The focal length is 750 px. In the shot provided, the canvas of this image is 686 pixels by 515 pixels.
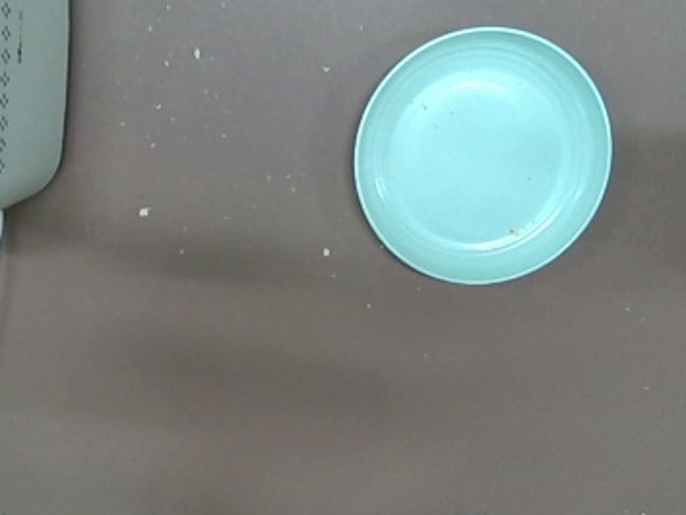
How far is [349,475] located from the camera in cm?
66.5

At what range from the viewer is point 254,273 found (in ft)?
2.019

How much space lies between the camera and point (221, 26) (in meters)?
0.567

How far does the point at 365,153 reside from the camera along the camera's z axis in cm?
58.2

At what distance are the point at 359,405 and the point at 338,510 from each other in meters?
0.103

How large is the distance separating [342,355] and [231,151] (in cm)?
19.3

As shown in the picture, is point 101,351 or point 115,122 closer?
point 115,122

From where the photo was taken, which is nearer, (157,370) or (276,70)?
(276,70)

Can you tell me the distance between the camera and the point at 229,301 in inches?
24.39

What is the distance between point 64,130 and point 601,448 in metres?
0.527

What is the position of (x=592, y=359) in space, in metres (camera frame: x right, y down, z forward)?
(0.209, 0.086, 0.654)

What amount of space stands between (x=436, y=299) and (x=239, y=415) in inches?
7.71

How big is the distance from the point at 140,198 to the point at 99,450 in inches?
8.97

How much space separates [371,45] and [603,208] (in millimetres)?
229

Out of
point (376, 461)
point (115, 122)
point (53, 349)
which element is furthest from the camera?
point (376, 461)

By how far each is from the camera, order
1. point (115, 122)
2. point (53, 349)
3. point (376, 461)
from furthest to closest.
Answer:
point (376, 461) > point (53, 349) > point (115, 122)

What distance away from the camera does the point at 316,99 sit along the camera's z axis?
1.921 ft

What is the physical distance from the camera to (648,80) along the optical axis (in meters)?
0.601

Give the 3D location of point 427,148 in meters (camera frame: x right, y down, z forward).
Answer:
(0.065, -0.086, 0.593)

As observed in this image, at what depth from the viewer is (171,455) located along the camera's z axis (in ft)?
2.132

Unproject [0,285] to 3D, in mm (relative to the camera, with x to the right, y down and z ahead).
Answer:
(-284, 23, 602)

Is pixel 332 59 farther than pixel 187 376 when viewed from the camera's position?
No

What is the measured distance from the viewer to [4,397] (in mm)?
626
